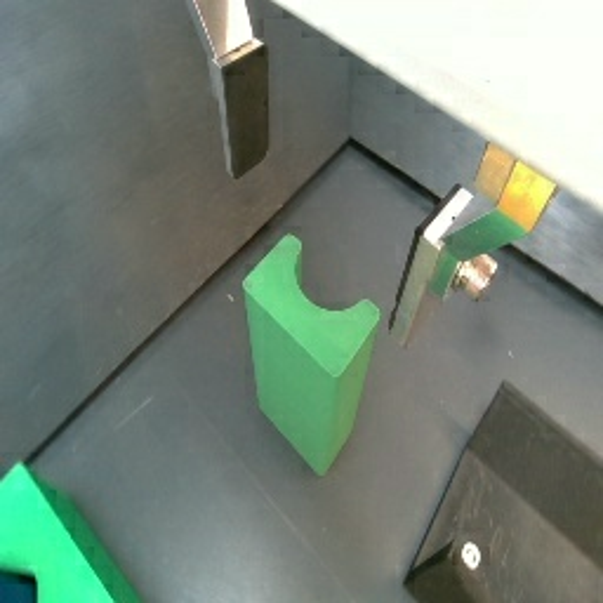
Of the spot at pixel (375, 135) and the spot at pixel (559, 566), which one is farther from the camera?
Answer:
spot at pixel (375, 135)
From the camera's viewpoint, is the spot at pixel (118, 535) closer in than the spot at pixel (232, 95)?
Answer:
nope
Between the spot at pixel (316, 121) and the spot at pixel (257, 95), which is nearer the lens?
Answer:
spot at pixel (257, 95)
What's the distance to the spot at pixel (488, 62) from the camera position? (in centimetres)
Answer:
6.5
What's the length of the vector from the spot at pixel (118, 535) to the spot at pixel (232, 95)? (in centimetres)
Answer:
20.0
